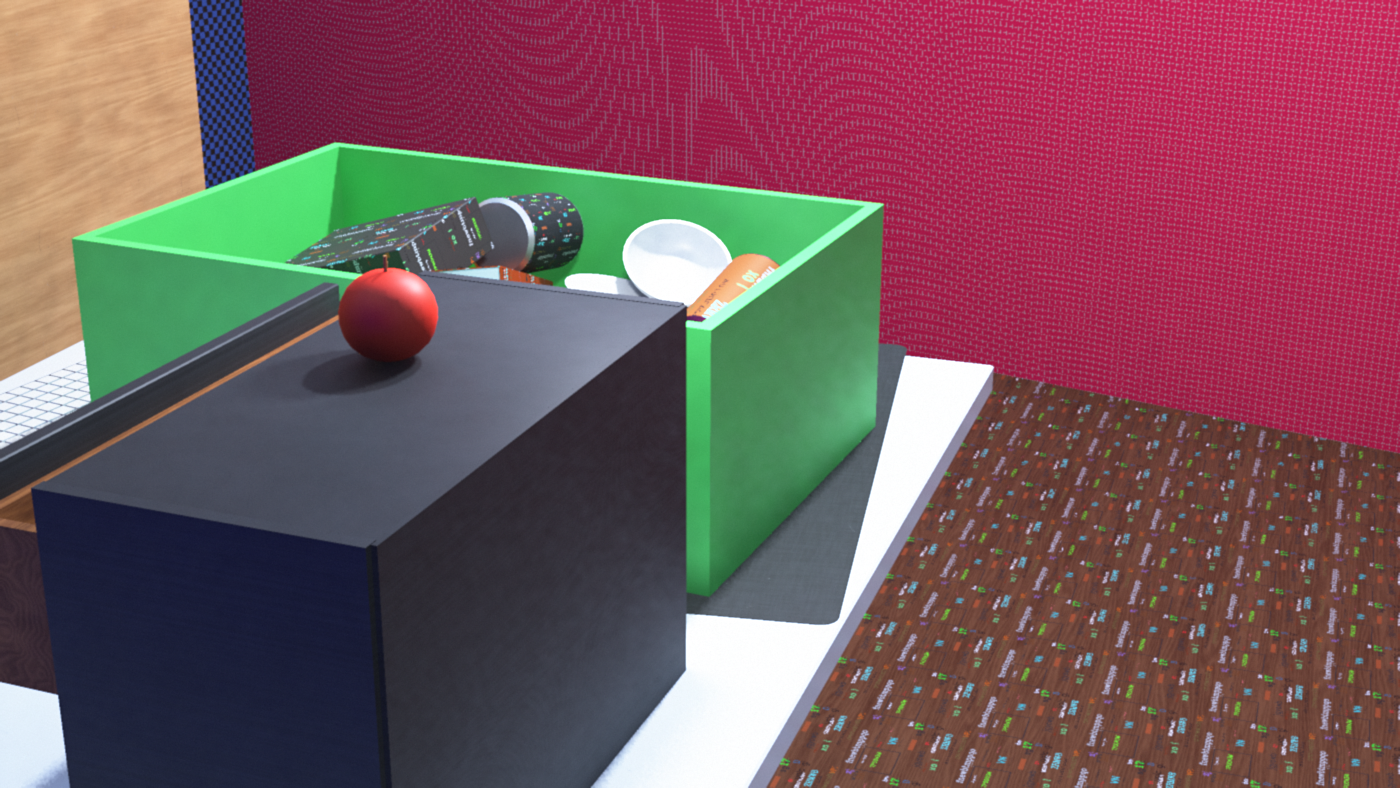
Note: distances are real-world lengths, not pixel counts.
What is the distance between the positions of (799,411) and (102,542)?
0.754m

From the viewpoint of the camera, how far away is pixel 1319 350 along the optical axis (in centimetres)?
397.9

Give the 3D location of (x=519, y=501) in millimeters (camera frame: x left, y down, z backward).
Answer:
(102, 61, -1074)

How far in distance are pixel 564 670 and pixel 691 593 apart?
0.338m

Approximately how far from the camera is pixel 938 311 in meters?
4.438

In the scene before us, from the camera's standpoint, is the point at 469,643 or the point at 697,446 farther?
the point at 697,446

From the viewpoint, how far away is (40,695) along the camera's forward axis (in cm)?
134.4

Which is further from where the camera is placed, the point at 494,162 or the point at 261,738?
the point at 494,162

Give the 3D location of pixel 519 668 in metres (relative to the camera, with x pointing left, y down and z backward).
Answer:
(0.105, 0.159, -1.104)

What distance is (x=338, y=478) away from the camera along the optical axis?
1.004 metres

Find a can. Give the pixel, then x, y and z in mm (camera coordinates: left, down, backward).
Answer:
(532, 232), at (153, -148, -1745)

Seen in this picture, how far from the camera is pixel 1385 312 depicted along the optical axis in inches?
152.85

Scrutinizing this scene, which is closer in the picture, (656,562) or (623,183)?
(656,562)

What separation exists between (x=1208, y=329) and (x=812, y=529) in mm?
2691

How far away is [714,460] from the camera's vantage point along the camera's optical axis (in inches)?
57.44

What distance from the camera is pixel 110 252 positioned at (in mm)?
1627

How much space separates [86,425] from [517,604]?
27.9 centimetres

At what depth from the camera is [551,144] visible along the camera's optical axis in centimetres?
490.1
